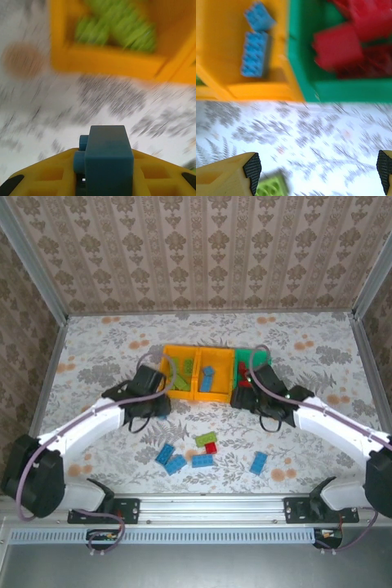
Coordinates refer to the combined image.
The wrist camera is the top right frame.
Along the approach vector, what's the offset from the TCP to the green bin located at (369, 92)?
It's 6.9 cm.
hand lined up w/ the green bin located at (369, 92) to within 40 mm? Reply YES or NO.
NO.
